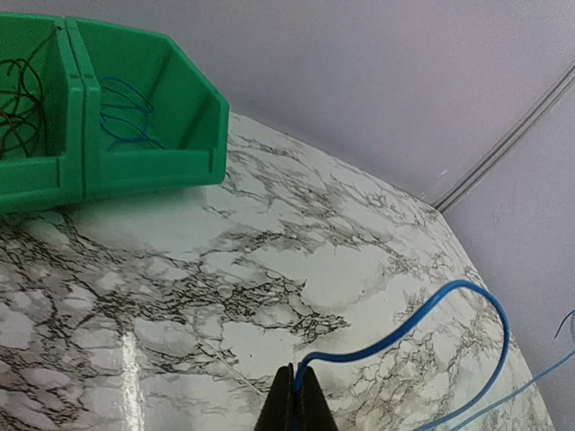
(1) Need the closer of point (38, 317) and point (258, 155) to the camera.
Solution: point (38, 317)
(2) Need the closer of point (254, 320) and point (326, 200) to the camera.
Solution: point (254, 320)
(3) Need the closer of point (212, 202) and point (282, 109) to the camera.
Solution: point (212, 202)
(4) How much is the distance from point (258, 155) to point (212, 202), in cm?
Solution: 12.9
(5) How far away does point (393, 118) sit from the point where this was shot, in cm?
Solution: 54.2
